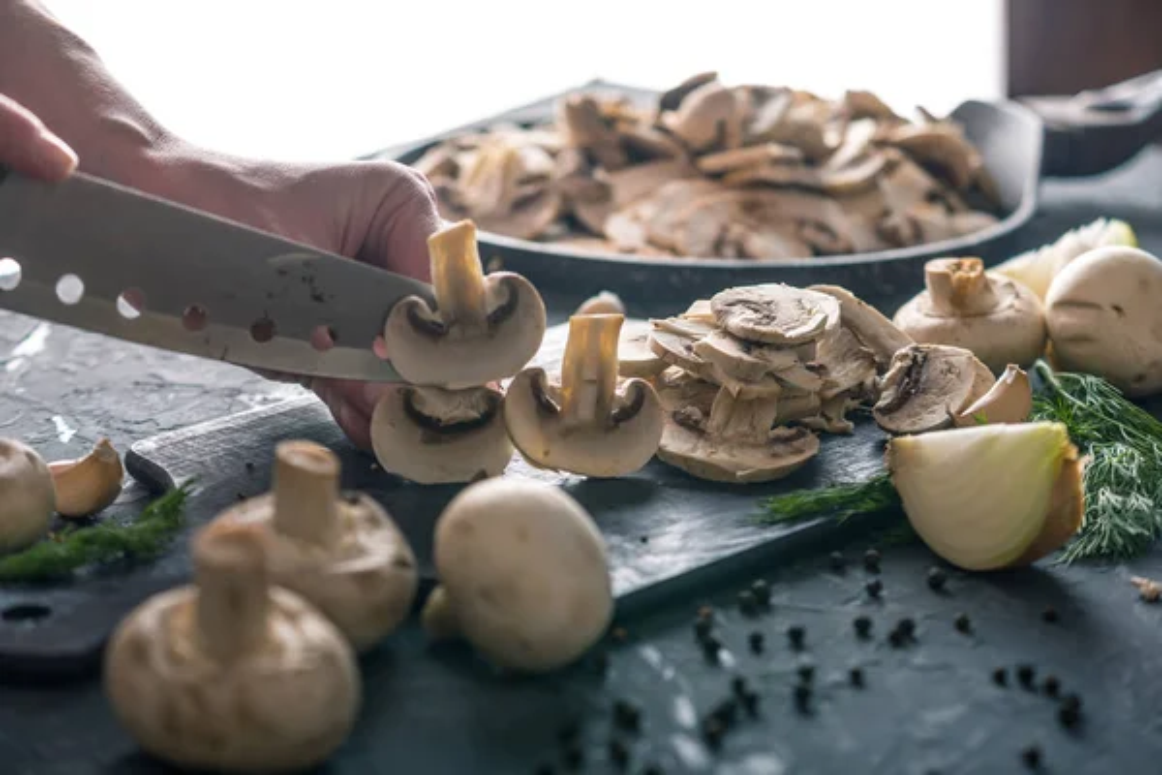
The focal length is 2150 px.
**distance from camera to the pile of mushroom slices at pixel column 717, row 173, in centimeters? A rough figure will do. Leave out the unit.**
93

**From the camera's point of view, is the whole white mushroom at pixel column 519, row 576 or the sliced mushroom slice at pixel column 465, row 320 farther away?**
sliced mushroom slice

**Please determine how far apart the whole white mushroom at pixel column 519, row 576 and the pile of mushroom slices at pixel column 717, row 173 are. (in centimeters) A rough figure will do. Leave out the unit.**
45

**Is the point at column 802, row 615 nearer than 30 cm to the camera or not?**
No

